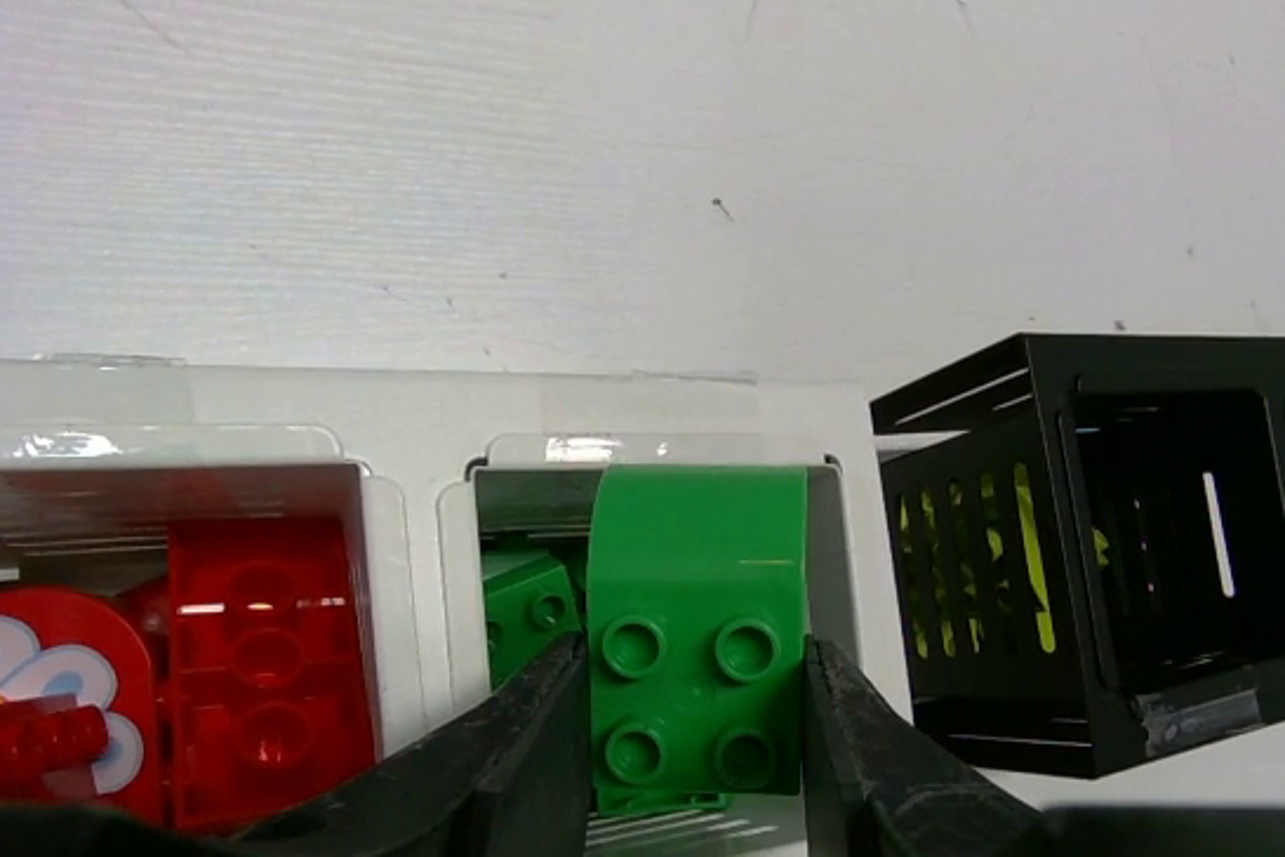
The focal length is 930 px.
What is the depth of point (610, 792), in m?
0.14
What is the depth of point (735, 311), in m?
0.34
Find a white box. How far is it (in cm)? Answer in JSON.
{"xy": [417, 599], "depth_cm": 15.0}
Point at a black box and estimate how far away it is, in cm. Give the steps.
Position in the image: (1175, 688)
Endpoints: (1139, 337), (1219, 738)
Span in pixels = √((1219 - 1139)² + (738 - 337)²) = 409 px
Actual span ≈ 10.5 cm
Distance from the camera = focal length × actual span / span in pixels = 930 × 10.5 / 409 = 23.9 cm
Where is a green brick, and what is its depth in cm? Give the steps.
Position in the image: (697, 641)
Endpoints: (697, 469), (697, 794)
Span in pixels = 794 - 469 = 325 px
Actual span ≈ 5.1 cm
Distance from the camera = focal length × actual span / span in pixels = 930 × 5.1 / 325 = 14.6 cm
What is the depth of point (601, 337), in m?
0.31
